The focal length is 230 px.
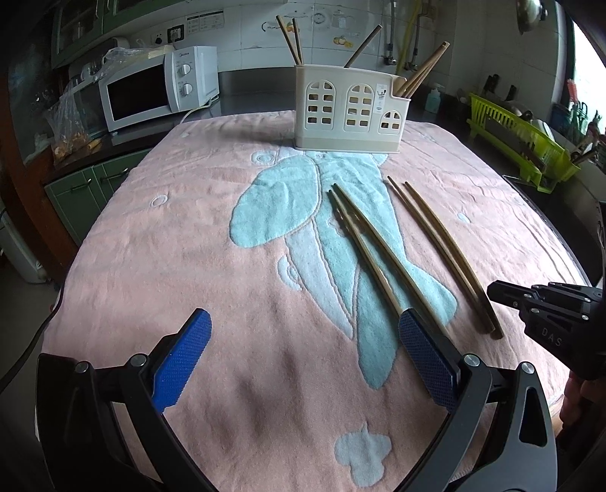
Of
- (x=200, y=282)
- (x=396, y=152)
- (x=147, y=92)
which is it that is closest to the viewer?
(x=200, y=282)

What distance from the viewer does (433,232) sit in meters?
0.232

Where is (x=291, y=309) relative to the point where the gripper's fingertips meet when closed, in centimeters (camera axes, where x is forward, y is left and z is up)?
(4.0, 1.0, -1.4)

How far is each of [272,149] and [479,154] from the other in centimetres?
62.2

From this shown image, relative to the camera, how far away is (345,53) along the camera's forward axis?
32.44 inches

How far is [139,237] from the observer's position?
0.211 metres

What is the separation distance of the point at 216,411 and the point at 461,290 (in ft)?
0.742

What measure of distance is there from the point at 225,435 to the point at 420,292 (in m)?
0.183

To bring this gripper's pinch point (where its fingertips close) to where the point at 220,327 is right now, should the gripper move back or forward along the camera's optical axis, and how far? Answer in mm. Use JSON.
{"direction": "forward", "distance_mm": 24}

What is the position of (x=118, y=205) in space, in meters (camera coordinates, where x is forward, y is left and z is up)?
(0.252, 0.266, 0.055)

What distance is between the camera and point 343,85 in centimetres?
28.4

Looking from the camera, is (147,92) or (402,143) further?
(147,92)

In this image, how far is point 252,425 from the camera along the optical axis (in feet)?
0.357

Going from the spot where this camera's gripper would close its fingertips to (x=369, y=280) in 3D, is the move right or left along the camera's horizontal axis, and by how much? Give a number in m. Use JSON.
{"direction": "right", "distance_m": 0.055}

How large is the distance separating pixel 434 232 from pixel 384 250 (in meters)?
0.079

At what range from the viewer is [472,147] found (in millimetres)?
566

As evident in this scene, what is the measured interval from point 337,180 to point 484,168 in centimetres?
38.9

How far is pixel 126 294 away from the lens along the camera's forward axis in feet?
0.533

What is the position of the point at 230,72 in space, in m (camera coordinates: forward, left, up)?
(0.824, 0.346, 0.794)

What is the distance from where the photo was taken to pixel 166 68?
19.52 inches

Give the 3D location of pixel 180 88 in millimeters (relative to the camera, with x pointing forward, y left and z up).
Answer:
(571, 422, 526)

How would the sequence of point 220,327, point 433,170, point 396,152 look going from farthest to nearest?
point 396,152
point 433,170
point 220,327

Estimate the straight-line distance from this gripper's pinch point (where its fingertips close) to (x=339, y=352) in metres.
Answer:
0.050

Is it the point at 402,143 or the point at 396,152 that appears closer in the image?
the point at 396,152

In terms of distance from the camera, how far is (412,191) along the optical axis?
0.960 feet

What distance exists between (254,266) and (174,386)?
134 mm

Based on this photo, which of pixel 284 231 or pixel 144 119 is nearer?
pixel 284 231
